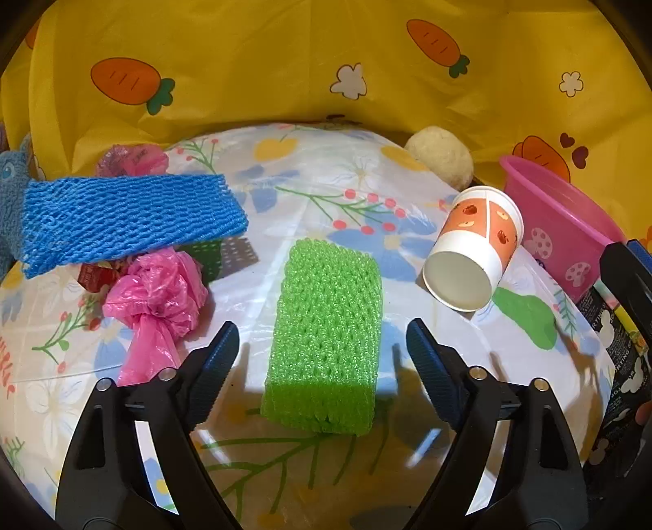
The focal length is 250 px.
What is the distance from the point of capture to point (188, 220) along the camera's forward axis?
0.138 m

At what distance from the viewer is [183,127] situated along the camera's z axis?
0.312 m

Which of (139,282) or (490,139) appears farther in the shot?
(490,139)

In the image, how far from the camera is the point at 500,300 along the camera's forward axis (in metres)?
0.167

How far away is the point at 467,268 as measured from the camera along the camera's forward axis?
0.133m

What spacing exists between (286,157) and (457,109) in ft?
1.420

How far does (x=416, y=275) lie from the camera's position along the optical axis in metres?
0.183

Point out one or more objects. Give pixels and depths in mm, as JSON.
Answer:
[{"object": "crumpled pink bag", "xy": [155, 294], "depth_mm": 107}]

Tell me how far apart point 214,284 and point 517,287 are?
0.850ft

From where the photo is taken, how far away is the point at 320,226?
0.217 m

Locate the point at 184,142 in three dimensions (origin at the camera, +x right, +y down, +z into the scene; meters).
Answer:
(-0.214, -0.182, 0.312)

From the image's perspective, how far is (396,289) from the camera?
173 millimetres

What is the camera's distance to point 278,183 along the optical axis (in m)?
0.265

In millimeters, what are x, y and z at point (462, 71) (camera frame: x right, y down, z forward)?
(302, -408, 354)

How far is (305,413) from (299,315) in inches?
1.91

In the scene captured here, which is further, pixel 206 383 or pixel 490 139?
pixel 490 139

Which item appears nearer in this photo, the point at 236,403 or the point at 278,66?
the point at 236,403

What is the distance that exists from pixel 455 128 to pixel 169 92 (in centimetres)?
59.2
